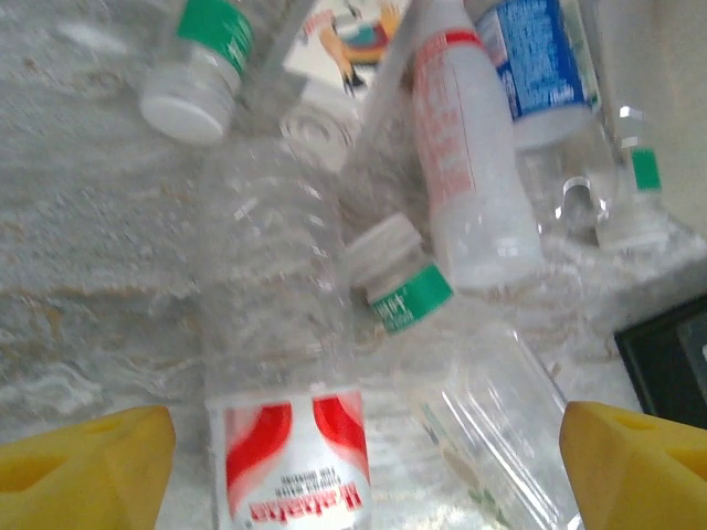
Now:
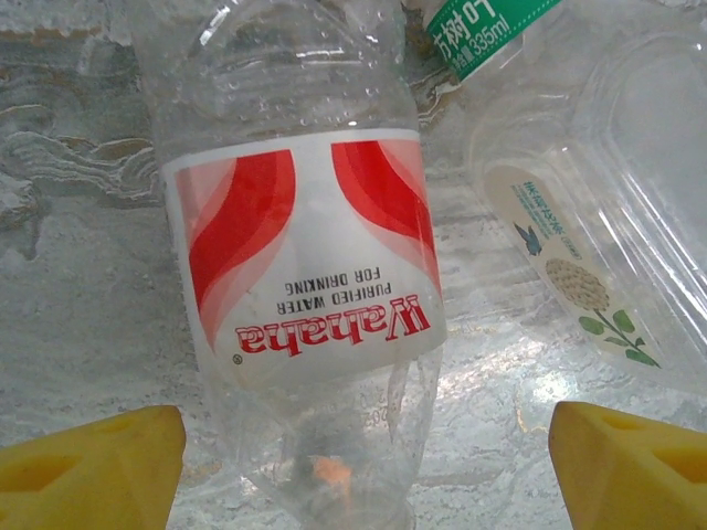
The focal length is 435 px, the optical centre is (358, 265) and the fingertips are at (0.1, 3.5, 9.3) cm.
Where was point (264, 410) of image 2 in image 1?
out of view
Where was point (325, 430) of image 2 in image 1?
out of view
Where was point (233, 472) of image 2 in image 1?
out of view
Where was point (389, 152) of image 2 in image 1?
[342, 400]
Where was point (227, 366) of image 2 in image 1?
[240, 528]
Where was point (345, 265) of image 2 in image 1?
[315, 466]
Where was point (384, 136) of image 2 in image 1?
[341, 391]
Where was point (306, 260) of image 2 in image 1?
[294, 463]
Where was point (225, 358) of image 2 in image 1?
[240, 523]
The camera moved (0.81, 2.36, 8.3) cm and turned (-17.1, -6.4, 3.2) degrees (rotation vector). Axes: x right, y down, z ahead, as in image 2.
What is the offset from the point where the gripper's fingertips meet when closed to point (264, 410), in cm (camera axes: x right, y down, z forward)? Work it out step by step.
In image 1: out of view, so can't triangulate
Depth by eye ≈ 9.0 cm
Right of the camera = (x - centre x) * depth / focal length = (264 - 358) * 9.0 / 435 = -1.9 cm
Down from the camera = (y - centre y) * depth / focal length = (410 - 265) * 9.0 / 435 = 3.0 cm
Offset = (right, down, depth) - fingertips = (-1.9, 3.0, 9.0) - (0.1, 3.5, 9.3) = (-2.0, -0.5, -0.3) cm
Would closing now pinch that exact spot? maybe
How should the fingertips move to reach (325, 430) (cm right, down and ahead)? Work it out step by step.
In image 1: out of view, so can't triangulate
Depth by eye ≈ 9.5 cm
Right of the camera = (x - centre x) * depth / focal length = (325 - 358) * 9.5 / 435 = -0.7 cm
Down from the camera = (y - centre y) * depth / focal length = (430 - 265) * 9.5 / 435 = 3.6 cm
Offset = (right, down, depth) - fingertips = (-0.7, 3.6, 9.5) - (0.1, 3.5, 9.3) = (-0.8, 0.1, 0.2) cm
Would closing now pinch that exact spot? yes
